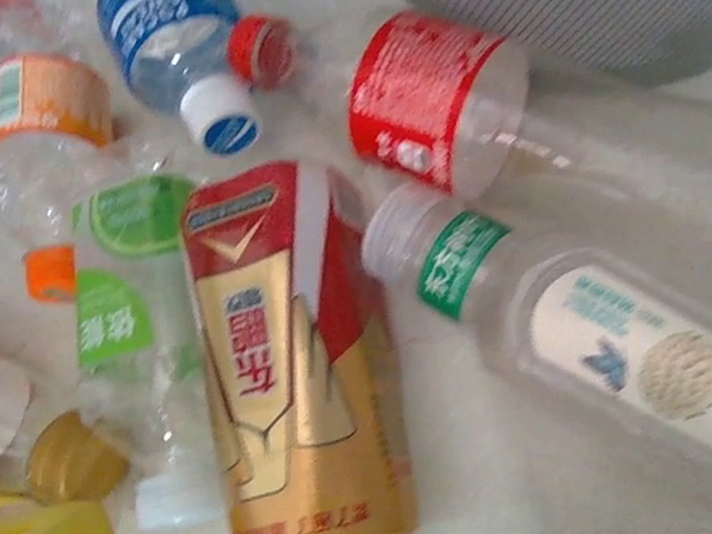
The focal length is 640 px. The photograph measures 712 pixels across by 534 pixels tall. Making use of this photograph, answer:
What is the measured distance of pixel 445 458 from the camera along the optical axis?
24.3 centimetres

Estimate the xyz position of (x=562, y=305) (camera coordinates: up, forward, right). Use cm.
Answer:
(-1.1, 18.6, 6.2)

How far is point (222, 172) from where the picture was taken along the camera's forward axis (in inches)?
12.83

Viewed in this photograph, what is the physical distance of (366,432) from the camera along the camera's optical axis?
0.680 feet

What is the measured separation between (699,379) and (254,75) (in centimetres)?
21.4

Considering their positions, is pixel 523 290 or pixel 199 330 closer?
pixel 523 290

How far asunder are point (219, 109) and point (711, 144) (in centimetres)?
19.3

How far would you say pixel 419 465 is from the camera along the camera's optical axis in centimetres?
24.7

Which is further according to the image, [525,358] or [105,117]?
[105,117]

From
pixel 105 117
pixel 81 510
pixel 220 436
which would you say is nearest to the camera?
pixel 81 510

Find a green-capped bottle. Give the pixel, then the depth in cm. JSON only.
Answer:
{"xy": [631, 339], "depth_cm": 17.4}

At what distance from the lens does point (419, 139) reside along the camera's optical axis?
22.6cm

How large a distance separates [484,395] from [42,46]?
273mm

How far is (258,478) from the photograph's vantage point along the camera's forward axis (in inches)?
7.97

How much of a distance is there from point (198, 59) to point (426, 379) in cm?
17.3

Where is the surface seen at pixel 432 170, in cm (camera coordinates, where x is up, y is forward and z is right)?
(3.5, 23.1, 2.8)

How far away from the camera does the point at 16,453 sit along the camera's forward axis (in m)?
0.306

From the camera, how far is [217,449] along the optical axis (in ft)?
0.714

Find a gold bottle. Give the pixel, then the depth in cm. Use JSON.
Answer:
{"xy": [300, 387], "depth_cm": 20.6}
